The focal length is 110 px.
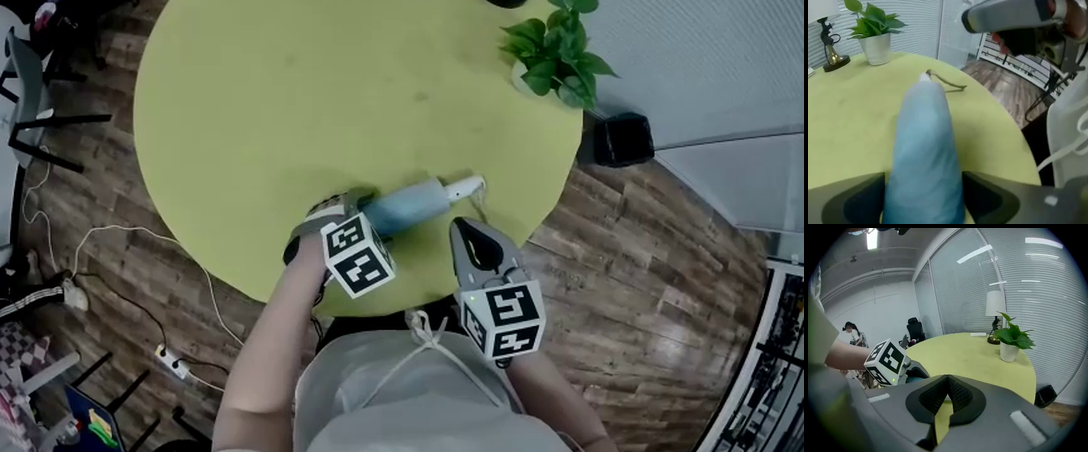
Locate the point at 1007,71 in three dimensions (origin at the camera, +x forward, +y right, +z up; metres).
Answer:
(3.014, 1.777, 1.183)

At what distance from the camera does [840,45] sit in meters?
0.374

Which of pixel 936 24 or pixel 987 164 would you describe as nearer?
pixel 987 164

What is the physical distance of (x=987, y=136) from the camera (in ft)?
0.571

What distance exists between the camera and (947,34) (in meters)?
1.275

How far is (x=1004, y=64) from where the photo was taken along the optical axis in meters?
3.148

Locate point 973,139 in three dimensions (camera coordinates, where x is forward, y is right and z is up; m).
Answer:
(0.163, 0.040, -0.042)

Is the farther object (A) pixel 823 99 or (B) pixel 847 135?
(A) pixel 823 99

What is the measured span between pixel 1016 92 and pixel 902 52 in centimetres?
235.2

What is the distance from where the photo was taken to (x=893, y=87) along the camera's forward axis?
8.45 inches

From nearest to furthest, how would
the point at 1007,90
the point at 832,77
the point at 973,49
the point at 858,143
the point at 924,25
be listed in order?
the point at 858,143 → the point at 832,77 → the point at 924,25 → the point at 1007,90 → the point at 973,49

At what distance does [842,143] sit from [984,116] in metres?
0.253

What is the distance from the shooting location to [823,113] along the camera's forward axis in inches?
4.88

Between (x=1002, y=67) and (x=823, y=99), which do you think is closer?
(x=823, y=99)

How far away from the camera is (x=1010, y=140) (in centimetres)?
17.9

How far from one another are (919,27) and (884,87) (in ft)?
3.264

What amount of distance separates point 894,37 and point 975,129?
93.5 centimetres

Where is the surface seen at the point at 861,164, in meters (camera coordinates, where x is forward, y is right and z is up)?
(0.094, -0.106, -0.066)

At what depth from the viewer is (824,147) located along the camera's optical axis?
8.7 cm

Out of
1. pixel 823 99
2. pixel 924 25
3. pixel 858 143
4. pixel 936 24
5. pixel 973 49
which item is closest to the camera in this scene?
pixel 858 143

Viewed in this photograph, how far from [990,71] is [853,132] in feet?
9.870

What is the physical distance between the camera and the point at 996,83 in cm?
215.0

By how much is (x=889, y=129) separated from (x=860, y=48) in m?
0.765
